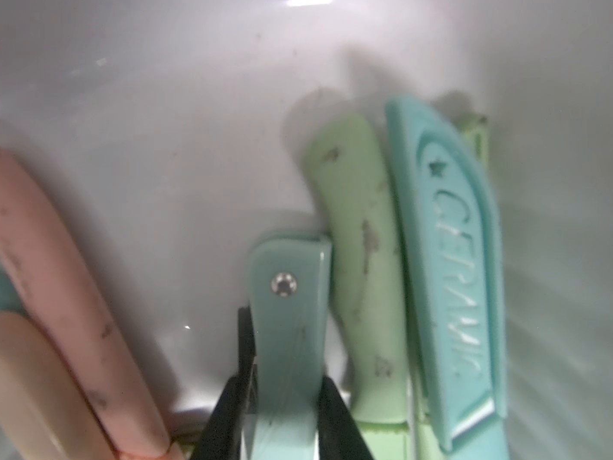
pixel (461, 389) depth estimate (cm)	7.8
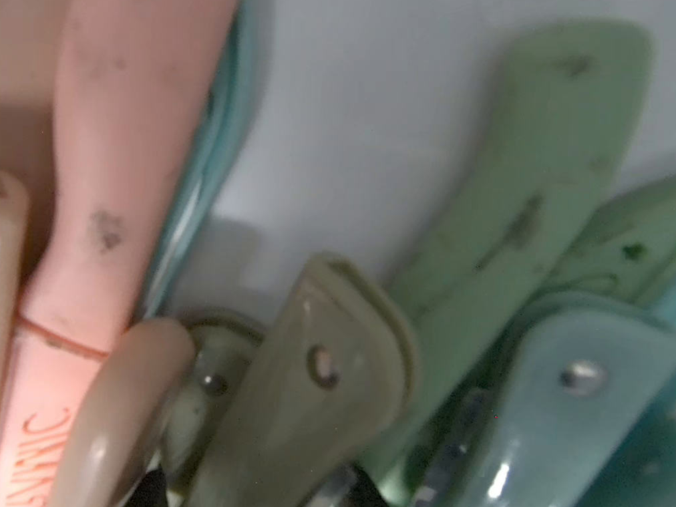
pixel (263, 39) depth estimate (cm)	6.4
